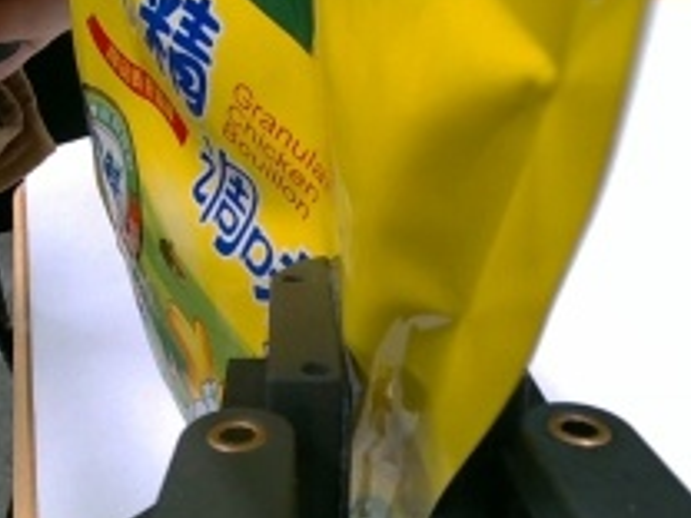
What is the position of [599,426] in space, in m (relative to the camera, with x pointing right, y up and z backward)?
(0.025, -0.017, -0.073)

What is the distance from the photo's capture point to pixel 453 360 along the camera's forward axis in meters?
0.068

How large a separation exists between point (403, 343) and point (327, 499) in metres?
0.020

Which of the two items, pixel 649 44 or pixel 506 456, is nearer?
pixel 506 456

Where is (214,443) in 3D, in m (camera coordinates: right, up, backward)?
(-0.013, -0.018, -0.069)

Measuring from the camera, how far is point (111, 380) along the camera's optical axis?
0.312m

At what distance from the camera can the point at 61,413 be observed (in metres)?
0.301

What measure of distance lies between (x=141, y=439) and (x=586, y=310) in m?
0.193

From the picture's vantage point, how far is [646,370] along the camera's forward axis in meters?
0.285

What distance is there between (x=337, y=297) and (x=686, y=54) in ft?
1.485

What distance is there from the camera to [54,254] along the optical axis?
0.387 meters

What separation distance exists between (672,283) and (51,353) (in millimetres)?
279

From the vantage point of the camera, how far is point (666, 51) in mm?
474

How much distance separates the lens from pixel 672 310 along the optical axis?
30.7cm

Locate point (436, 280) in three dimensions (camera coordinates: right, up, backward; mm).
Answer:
(8, -2, -66)

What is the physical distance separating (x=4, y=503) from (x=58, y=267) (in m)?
0.859

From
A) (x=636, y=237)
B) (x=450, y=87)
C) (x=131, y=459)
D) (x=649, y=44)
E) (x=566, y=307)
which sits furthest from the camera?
(x=649, y=44)

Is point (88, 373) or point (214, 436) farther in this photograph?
point (88, 373)

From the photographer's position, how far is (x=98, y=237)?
1.295 ft

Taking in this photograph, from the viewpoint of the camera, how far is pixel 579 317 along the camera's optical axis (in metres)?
0.309

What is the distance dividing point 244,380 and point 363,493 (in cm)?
2.0

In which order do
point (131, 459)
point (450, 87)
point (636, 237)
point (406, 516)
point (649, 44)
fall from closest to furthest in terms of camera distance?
point (450, 87) < point (406, 516) < point (131, 459) < point (636, 237) < point (649, 44)
